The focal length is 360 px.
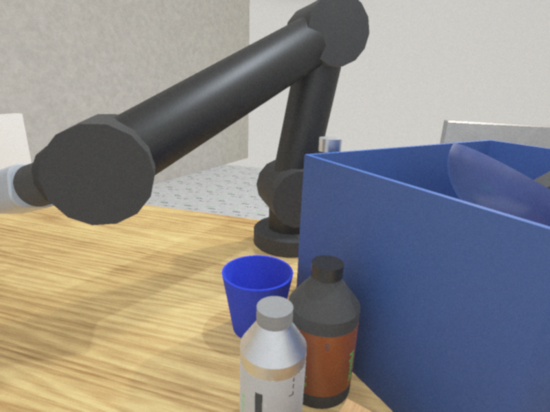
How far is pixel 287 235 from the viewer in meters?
0.65

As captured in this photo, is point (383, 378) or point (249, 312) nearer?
point (383, 378)

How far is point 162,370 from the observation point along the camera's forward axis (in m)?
0.38

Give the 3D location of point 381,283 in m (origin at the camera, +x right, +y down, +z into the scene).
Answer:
(0.100, 0.073, 0.333)

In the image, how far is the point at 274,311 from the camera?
28.5 cm

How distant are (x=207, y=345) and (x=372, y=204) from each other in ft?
0.84

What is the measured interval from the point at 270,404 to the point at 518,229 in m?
0.22

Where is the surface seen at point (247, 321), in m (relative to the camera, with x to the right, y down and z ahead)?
(-0.032, 0.134, 0.415)

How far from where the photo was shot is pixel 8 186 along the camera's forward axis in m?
0.43

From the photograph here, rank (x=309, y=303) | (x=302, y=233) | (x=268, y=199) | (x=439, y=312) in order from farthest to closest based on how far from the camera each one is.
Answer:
(x=268, y=199) > (x=302, y=233) > (x=309, y=303) > (x=439, y=312)

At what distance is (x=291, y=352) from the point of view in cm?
28.4

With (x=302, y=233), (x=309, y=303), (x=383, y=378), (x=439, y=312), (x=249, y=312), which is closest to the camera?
(x=439, y=312)

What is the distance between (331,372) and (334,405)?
43mm

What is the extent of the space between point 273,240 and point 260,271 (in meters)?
0.16

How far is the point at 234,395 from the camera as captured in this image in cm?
35.5

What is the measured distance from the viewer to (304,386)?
340 mm

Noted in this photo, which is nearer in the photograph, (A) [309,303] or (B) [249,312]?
(A) [309,303]

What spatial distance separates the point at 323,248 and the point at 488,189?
0.18 meters

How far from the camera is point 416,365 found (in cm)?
31.1

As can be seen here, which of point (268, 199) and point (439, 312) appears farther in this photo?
point (268, 199)

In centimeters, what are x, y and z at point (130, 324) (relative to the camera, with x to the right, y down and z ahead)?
(-18.4, 15.1, 45.3)

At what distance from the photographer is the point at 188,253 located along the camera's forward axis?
0.65m

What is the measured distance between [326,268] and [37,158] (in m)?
0.34
